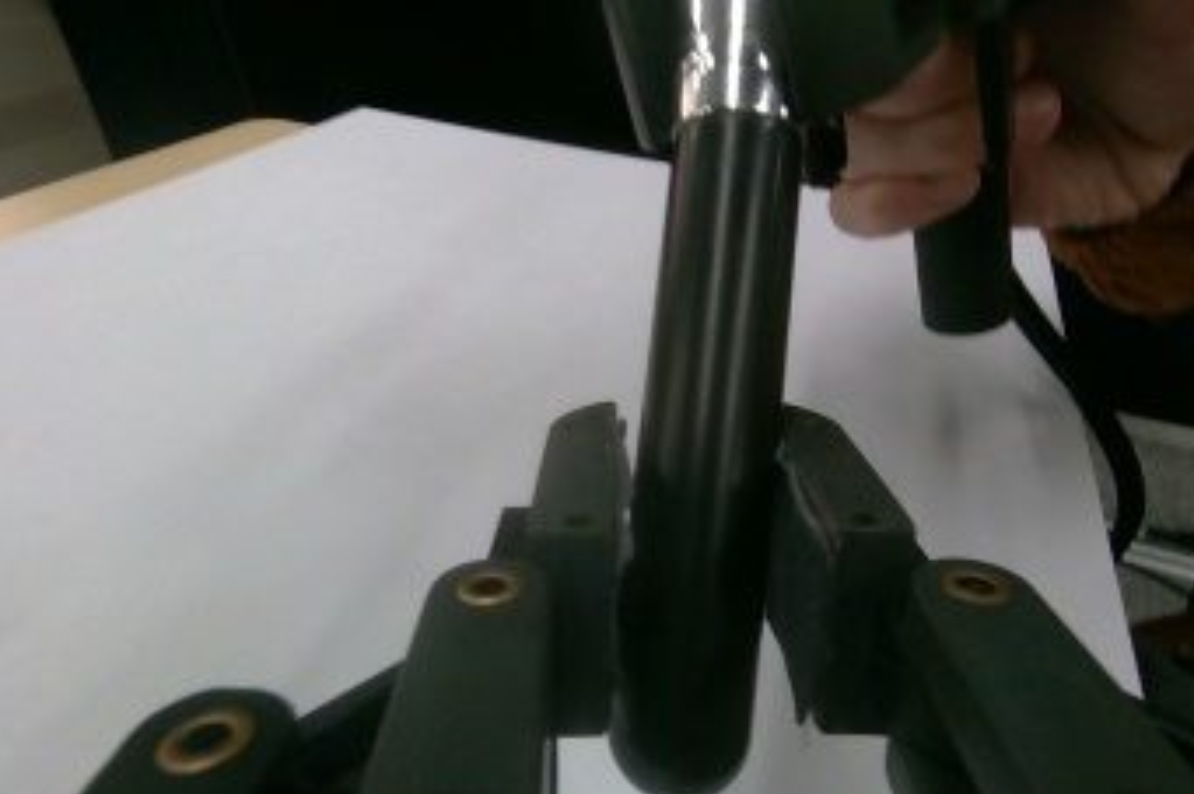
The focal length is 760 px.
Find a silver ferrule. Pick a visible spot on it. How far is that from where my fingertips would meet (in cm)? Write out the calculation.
Where the fingertips would meet: pixel (682, 470), depth ≈ 11.4 cm
Silver ferrule: pixel (733, 71), depth ≈ 8.6 cm
Ahead = object depth - fingertip depth = 8.6 - 11.4 = -2.8 cm
Right of the fingertips ≈ 0.4 cm
Down from the fingertips ≈ -4.7 cm
Straight-line distance = √(ahead² + right² + down²) = √((-2.8)² + 0.4² + (-4.7)²) = 5.5 cm
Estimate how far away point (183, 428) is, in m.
0.266
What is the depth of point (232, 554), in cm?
22.2
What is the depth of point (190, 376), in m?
0.292
